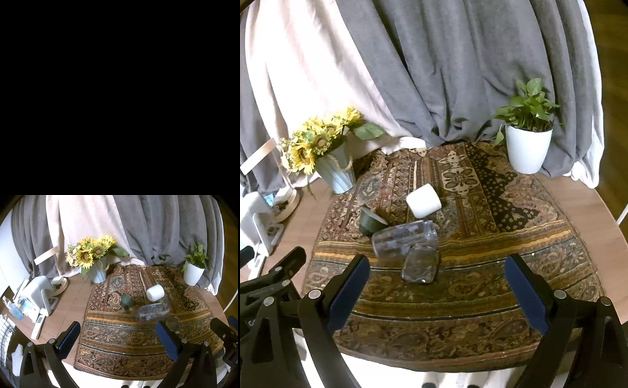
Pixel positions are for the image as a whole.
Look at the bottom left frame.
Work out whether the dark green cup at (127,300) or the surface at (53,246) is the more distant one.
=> surface at (53,246)
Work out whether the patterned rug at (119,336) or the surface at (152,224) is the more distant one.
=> surface at (152,224)
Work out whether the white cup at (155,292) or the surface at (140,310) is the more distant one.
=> white cup at (155,292)
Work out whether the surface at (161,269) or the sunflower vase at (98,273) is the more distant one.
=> surface at (161,269)
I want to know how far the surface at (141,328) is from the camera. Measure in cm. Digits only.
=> 32.0
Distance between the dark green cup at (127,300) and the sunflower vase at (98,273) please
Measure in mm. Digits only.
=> 248
